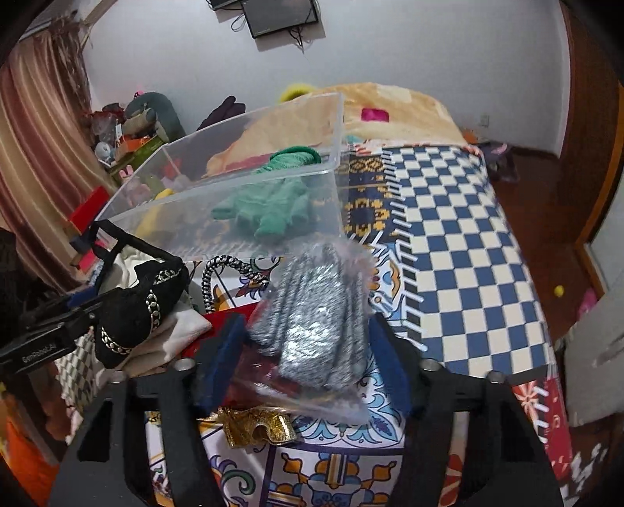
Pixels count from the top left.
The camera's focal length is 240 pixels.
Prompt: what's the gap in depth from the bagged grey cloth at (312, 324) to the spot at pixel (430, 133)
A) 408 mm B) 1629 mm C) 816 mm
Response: A

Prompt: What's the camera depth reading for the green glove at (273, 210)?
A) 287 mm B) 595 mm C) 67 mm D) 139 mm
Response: D

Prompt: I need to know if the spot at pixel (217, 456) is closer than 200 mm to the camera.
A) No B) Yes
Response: B

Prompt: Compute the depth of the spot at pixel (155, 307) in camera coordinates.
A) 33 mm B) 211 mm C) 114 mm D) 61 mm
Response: C

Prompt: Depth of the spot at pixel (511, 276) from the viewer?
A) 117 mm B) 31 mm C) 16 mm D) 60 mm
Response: A

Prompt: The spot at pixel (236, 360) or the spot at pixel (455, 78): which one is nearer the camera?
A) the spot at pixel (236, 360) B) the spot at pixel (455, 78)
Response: A

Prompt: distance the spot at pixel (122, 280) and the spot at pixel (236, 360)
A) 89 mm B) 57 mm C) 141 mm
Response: C

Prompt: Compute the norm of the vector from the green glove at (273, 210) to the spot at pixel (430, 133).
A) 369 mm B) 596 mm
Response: B

